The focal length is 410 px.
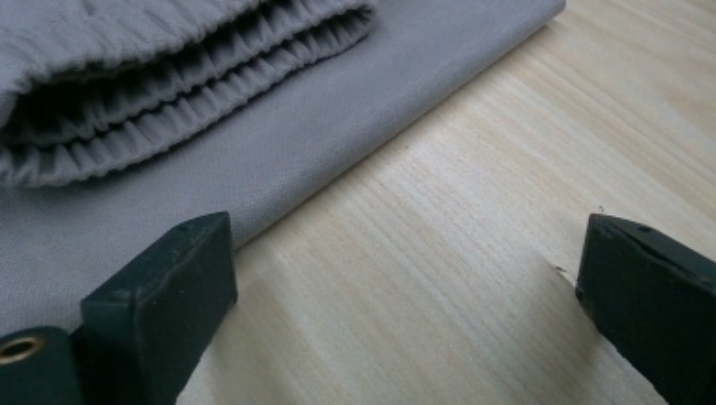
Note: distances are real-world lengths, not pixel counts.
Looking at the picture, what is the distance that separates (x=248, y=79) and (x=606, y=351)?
4.59 inches

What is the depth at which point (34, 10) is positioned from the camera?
12.9 cm

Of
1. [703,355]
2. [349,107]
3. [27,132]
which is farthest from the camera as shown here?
[349,107]

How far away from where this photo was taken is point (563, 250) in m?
0.104

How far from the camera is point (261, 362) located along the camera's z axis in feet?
0.308

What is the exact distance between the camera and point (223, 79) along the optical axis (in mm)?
116

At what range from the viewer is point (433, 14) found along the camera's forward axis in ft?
0.452

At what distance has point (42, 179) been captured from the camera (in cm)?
9.2

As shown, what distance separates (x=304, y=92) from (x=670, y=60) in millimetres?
124

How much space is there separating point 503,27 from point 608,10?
5.0 centimetres

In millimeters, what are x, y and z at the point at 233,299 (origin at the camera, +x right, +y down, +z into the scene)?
(-30, 23, 97)

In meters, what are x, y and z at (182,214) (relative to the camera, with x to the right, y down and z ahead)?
(-0.040, 0.003, 0.094)

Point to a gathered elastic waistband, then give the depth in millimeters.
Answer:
(160,66), 101 millimeters

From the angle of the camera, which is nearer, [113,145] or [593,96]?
[113,145]

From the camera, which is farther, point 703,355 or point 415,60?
point 415,60

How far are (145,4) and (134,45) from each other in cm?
1.7

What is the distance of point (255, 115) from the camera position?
11.5cm

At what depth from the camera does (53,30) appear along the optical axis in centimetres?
8.9
